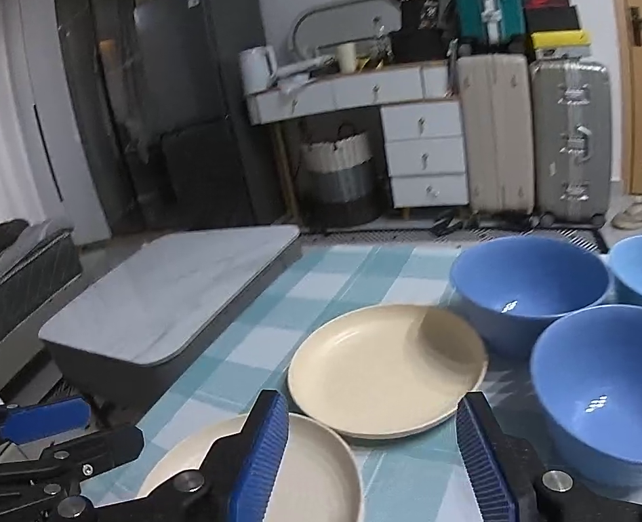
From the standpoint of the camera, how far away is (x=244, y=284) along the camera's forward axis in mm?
897

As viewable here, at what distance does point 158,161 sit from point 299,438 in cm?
237.6

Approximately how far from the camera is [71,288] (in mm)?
1561

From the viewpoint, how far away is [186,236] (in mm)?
1320

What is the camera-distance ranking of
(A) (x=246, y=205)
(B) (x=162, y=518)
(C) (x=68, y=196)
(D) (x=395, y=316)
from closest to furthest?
(B) (x=162, y=518)
(D) (x=395, y=316)
(A) (x=246, y=205)
(C) (x=68, y=196)

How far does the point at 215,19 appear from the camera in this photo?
5.873ft

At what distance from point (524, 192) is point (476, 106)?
1.419 feet

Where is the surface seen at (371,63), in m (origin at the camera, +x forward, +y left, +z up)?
(1.700, -0.200, 0.884)

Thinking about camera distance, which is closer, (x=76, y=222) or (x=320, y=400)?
(x=320, y=400)

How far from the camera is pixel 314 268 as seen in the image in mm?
677

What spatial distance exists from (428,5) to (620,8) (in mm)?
1057

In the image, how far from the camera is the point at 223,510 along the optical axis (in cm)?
6.7

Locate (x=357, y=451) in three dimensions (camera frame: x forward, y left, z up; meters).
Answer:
(0.333, -0.029, -0.164)

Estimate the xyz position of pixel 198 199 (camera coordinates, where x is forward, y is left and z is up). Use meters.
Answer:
(2.294, 0.703, 0.355)

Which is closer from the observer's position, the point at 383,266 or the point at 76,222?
the point at 383,266

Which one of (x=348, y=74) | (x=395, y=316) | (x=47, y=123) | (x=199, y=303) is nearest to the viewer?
(x=395, y=316)

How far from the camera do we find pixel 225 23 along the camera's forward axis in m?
1.86

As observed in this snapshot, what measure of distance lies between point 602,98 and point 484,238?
0.80 m

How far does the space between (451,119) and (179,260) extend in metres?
1.23

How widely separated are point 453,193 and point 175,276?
127.5cm

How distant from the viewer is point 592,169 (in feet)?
4.75

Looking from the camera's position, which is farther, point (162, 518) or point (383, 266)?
point (383, 266)

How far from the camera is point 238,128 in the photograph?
202.6 cm
